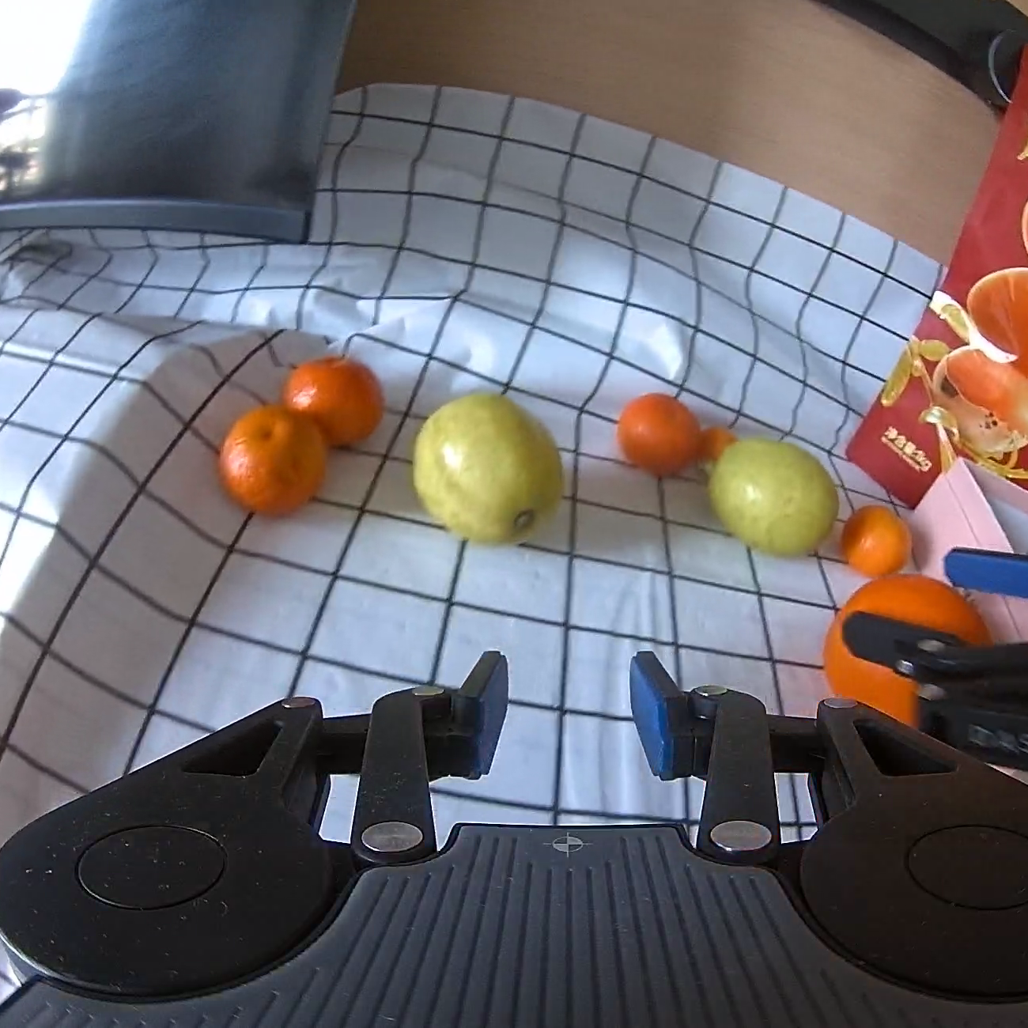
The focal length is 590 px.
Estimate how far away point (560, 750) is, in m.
0.195
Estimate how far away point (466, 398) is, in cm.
23.1
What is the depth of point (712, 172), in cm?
32.9
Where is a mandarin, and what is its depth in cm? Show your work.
Location: (658, 434)
Endpoints: (619, 415), (701, 454)
Span in pixels = √((701 − 619)² + (454 − 415)²) = 91 px
True span ≈ 4.9 cm
Depth = focal length × true span ÷ span in pixels = 590 × 4.9 ÷ 91 = 31.8 cm
